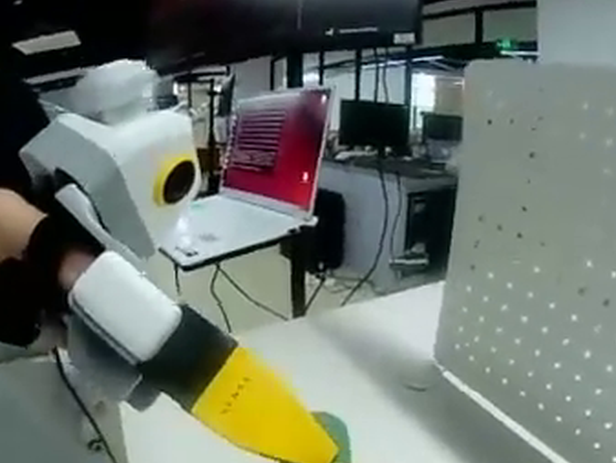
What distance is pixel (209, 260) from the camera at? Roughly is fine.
57 cm
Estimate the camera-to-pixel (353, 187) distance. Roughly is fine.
261 cm
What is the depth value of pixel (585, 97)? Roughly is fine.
25 cm
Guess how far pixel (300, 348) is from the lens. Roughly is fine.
51 cm
